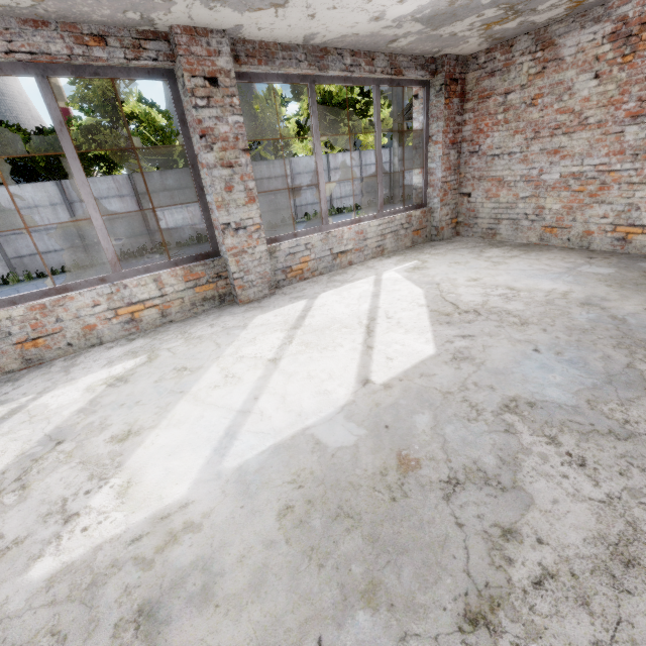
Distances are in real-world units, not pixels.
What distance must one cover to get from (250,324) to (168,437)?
1900 millimetres

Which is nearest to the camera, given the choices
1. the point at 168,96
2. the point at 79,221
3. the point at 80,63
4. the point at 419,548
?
the point at 419,548

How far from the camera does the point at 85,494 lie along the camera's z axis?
2.03 meters

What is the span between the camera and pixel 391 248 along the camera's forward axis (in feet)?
21.1

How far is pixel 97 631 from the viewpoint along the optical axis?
138 cm

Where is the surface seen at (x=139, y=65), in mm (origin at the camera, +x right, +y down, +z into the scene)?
(-1992, -2804, 3512)

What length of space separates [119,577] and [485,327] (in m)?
3.41

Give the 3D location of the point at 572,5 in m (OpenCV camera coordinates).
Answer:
(3.25, -4.13, 4.20)

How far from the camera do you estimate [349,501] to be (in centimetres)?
178

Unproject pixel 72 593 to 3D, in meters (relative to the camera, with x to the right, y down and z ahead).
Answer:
(-1.18, 1.27, 1.52)

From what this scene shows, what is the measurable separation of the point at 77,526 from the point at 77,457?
64 cm

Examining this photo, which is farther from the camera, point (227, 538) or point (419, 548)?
point (227, 538)

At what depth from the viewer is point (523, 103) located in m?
5.35

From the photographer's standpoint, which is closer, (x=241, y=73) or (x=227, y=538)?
(x=227, y=538)

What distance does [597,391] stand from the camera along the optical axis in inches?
91.7

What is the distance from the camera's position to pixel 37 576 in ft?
5.27

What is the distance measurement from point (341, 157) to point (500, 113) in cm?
1785

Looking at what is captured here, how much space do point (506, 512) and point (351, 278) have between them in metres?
4.09

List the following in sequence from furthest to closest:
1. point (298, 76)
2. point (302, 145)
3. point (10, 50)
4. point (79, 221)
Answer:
point (302, 145), point (79, 221), point (298, 76), point (10, 50)

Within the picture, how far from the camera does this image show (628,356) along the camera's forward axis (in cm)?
264

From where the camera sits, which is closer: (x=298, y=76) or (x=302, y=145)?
(x=298, y=76)

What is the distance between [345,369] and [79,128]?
21.0m

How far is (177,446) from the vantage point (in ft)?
7.57
